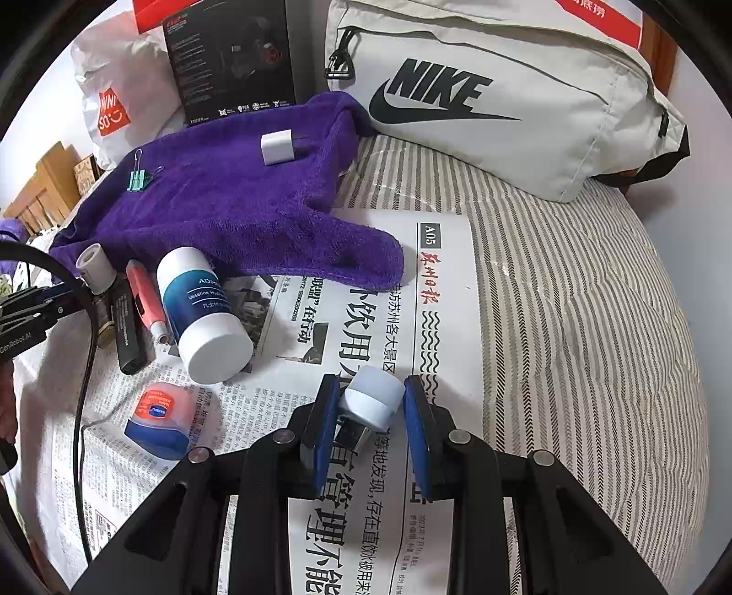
Operator: How far away does the white-capped little bottle seen at x=200, y=311 sit from the point where this was shot? Use centimetres.
Robot: 11 centimeters
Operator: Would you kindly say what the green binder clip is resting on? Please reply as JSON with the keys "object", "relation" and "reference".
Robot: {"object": "green binder clip", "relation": "on", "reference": "purple towel"}
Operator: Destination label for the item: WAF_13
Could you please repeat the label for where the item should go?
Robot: WAF_13
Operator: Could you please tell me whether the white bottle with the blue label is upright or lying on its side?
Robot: Lying on its side
Operator: Report the depth value at the newspaper seen at x=448, y=293. Use centimetres.
Robot: 15 centimeters
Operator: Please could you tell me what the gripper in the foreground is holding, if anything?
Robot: A small object with a white cap
Operator: Judge whether the point at x=349, y=147 lies more than 48 centimeters away from the camera. (yes/no)
Robot: no
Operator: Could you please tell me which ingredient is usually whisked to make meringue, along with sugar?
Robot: Egg whites
